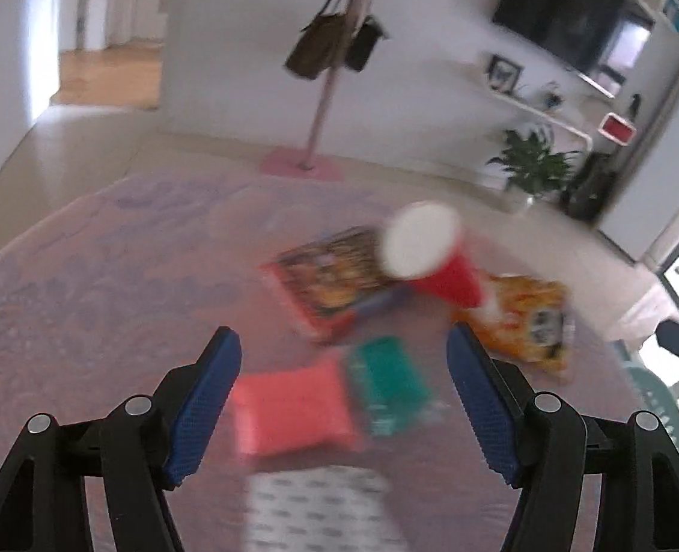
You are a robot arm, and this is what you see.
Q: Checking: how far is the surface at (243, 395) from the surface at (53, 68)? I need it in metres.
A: Best guess: 2.368 m.
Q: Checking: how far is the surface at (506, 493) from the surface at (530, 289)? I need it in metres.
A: Best guess: 0.169 m.
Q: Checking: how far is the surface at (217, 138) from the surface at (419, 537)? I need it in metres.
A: Best guess: 1.748 m.
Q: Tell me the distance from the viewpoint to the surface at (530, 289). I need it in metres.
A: Roughly 0.281 m.
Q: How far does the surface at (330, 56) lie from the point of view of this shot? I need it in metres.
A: The depth is 1.139 m.
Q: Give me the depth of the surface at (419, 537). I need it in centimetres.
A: Roughly 15.6 cm from the viewpoint.
